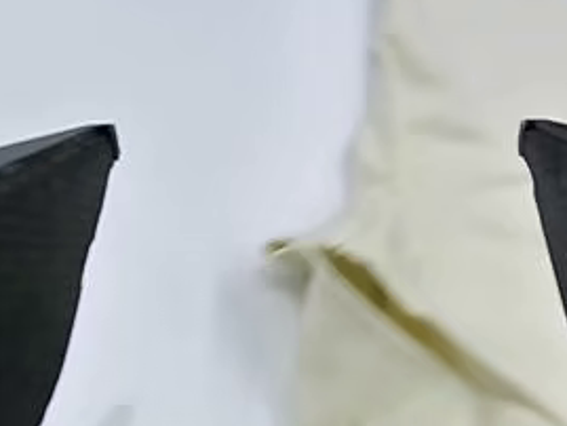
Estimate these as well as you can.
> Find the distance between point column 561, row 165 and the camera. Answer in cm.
9
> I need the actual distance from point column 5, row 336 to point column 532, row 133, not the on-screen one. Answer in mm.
76
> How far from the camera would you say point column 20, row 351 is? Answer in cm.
8
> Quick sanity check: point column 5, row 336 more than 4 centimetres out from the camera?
Yes
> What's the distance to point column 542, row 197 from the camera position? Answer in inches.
4
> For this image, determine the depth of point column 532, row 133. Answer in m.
0.10
